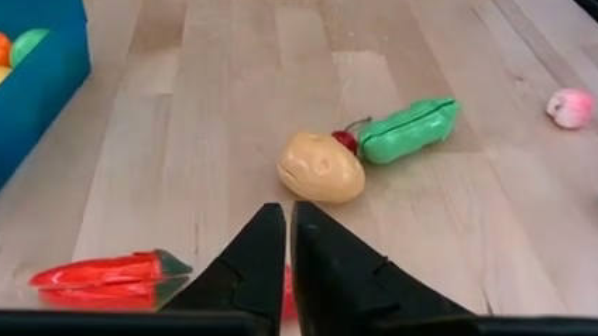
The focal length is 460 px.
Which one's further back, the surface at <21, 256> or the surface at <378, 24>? the surface at <378, 24>
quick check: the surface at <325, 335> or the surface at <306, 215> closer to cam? the surface at <325, 335>
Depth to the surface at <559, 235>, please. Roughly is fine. 31 cm
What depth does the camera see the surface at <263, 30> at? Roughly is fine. 44 cm
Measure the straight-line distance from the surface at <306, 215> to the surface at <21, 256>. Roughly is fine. 24 cm
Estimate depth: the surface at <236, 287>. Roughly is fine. 7 cm
